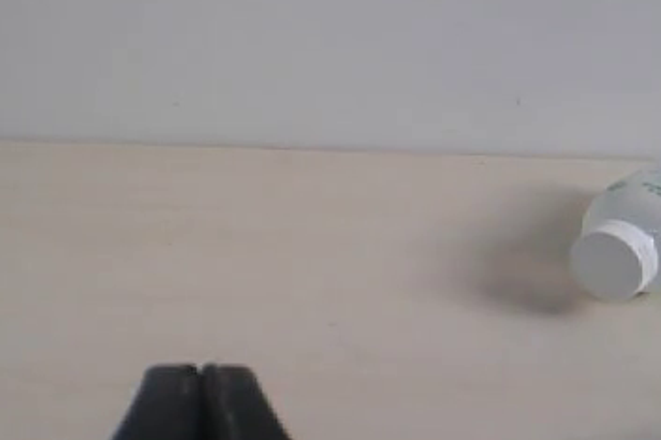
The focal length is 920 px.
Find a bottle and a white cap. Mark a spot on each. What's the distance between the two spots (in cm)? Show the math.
Bottle: pixel (648, 227), depth ≈ 49.7 cm
White cap: pixel (616, 261), depth ≈ 49.0 cm
Difference in the image plane ≈ 2.7 cm
Depth difference = 49.7 − 49.0 = 0.7 cm
Straight-line distance = √(difference in the image plane² + depth difference²) = √(2.7² + 0.7²) = 2.8 cm
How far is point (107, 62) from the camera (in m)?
0.678
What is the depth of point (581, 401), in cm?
44.7
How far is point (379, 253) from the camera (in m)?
0.567
